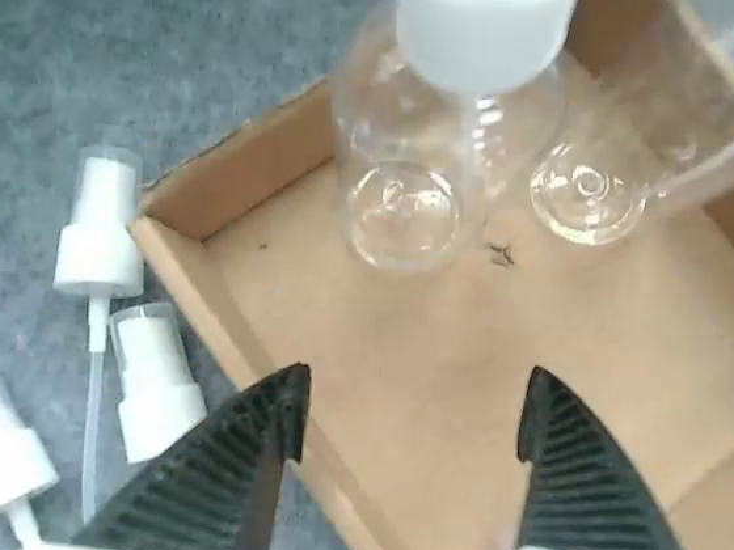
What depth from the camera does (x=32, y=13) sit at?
0.635 ft

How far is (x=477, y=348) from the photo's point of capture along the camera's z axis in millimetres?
181

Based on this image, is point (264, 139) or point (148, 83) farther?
point (148, 83)

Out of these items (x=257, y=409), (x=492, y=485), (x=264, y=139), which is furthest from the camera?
(x=492, y=485)

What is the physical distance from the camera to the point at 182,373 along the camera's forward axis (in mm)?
161

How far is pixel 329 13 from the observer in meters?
0.201

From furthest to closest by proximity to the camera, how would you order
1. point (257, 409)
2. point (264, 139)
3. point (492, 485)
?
point (492, 485), point (264, 139), point (257, 409)

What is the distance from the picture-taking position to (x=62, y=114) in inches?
7.40

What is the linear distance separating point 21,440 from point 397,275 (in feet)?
0.370

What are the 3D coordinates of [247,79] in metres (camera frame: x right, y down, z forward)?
(-0.039, -0.065, 0.194)

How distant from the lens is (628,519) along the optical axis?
81 mm

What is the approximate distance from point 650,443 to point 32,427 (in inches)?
7.19

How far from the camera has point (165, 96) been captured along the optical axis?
191 mm

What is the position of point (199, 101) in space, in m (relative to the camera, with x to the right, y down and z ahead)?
(-0.054, -0.057, 0.192)

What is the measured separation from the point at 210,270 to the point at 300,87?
0.227 ft

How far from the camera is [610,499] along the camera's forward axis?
0.279 feet

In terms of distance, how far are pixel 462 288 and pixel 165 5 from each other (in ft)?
0.446

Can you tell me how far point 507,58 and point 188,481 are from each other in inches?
3.01

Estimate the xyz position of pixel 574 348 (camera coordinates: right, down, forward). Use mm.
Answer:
(64, 23, 183)

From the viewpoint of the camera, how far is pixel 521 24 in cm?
6.8

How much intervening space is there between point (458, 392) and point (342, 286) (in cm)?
4.7

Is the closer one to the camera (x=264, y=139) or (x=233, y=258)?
(x=264, y=139)

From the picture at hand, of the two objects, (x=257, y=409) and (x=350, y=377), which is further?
(x=350, y=377)
